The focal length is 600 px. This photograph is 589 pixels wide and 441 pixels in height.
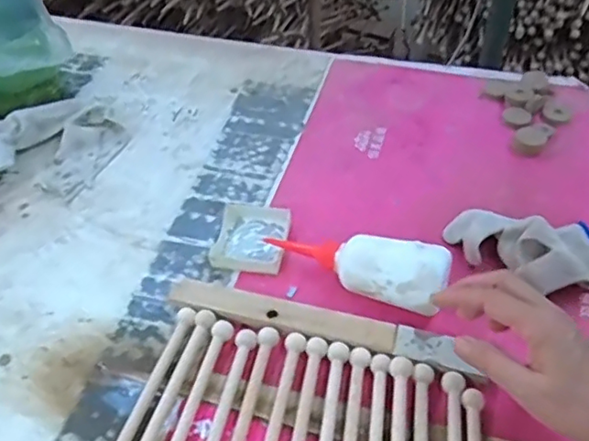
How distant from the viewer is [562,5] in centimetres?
130.1

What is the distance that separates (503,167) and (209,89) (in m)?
0.396

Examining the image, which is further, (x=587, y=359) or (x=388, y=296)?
(x=388, y=296)

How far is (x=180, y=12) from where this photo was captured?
135.0 cm

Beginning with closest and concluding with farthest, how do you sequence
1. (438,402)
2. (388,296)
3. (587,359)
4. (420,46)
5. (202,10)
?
1. (587,359)
2. (438,402)
3. (388,296)
4. (202,10)
5. (420,46)

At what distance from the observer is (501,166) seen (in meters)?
0.689

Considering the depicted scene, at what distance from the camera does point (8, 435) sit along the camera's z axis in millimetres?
493

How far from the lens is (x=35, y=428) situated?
1.629 feet

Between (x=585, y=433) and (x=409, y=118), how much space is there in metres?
0.456

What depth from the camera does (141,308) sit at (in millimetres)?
577

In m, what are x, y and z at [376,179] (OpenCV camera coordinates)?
(0.095, -0.047, 0.687)

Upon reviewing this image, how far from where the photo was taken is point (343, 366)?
1.673 feet

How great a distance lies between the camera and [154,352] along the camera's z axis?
0.543 metres

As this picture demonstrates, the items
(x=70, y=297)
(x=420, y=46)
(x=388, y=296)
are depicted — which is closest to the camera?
(x=388, y=296)

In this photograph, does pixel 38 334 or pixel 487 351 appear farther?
pixel 38 334

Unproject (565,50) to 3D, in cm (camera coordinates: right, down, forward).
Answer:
(63.7, -39.9, 137.6)

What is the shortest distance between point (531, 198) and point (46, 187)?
0.541 meters

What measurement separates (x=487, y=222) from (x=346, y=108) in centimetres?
26.7

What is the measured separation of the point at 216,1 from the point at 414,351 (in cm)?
103.6

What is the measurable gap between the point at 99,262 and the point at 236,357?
0.194 m

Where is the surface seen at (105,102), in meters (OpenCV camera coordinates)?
(-0.245, -0.153, 0.786)

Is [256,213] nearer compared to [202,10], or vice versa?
[256,213]

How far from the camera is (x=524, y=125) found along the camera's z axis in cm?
70.9
